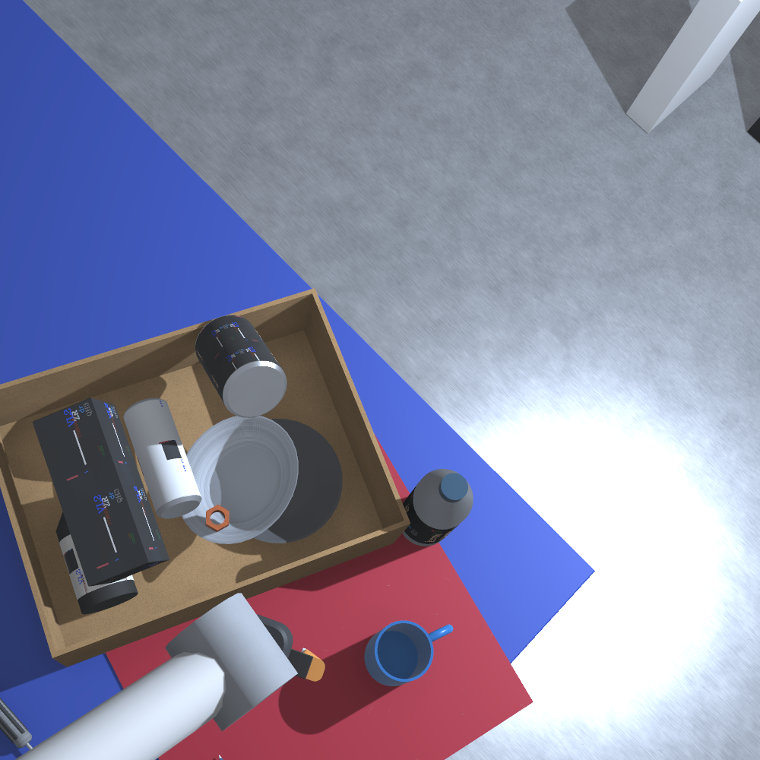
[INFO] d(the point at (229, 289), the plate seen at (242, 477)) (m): 0.27
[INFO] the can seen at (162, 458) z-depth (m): 1.20
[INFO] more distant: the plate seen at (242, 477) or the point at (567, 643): point at (567, 643)
